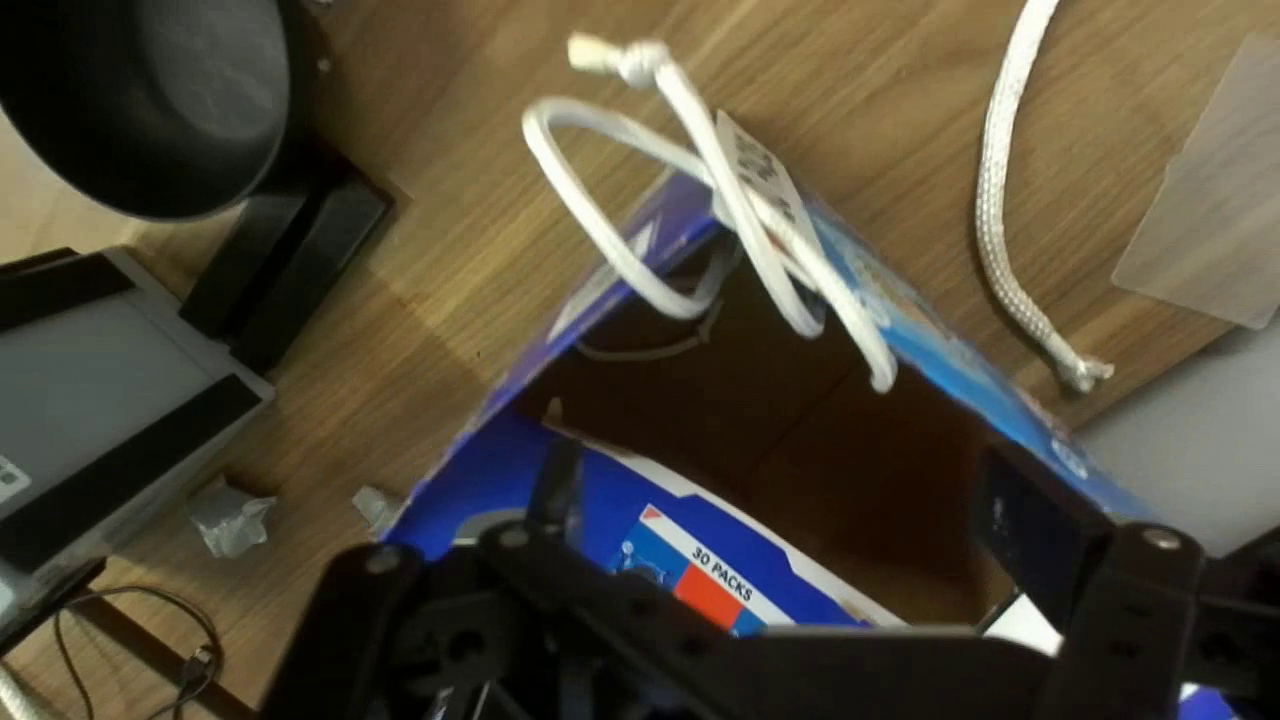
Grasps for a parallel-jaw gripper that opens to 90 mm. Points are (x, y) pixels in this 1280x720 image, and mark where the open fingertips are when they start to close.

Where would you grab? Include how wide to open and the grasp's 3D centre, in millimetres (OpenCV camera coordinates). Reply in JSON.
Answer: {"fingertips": [[205, 470], [273, 546]], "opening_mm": 72, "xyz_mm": [-292, 105, 532]}

